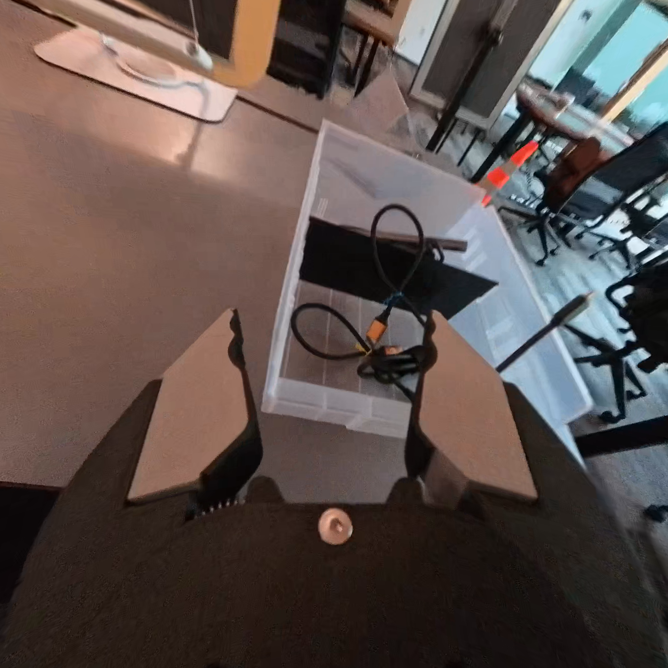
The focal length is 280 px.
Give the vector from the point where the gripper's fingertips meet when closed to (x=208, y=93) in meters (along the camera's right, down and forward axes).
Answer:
(-0.199, -0.368, 0.294)

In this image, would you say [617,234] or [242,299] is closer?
[242,299]

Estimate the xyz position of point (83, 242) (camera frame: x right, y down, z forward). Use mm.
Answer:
(-214, -78, 239)

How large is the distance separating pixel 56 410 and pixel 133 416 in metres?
0.155

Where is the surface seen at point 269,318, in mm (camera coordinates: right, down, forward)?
(-60, -15, 263)

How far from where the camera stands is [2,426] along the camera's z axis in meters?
0.161

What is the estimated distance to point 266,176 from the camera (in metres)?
0.385

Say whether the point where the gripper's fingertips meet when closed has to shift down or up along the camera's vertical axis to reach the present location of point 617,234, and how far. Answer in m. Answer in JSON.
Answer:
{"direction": "up", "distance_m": 1.070}

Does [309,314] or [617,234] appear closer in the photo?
[309,314]

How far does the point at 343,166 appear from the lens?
0.326 meters

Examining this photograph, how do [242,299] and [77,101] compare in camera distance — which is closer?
[242,299]

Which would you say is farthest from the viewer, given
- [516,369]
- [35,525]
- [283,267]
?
[283,267]

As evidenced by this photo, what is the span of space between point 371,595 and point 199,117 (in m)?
0.538

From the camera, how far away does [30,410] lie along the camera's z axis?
0.169m

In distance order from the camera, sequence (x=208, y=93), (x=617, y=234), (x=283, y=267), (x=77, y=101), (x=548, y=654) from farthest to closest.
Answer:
(x=617, y=234)
(x=208, y=93)
(x=77, y=101)
(x=283, y=267)
(x=548, y=654)

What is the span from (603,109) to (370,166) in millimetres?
6475

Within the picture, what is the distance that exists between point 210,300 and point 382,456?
19.9 cm

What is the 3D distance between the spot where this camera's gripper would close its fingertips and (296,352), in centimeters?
10.7

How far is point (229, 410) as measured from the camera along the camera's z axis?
0.076m

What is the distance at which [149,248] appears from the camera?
0.259 meters

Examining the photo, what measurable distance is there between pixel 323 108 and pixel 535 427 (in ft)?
2.357

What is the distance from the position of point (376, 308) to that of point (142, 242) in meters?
0.240

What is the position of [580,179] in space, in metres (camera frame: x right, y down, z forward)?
(1.734, -1.089, 1.969)

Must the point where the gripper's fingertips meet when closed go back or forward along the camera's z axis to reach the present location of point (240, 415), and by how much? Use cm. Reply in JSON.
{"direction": "back", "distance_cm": 7.8}

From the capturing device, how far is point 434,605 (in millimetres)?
41

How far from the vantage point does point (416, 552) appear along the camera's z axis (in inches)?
1.83

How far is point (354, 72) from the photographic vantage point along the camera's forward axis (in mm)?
3396
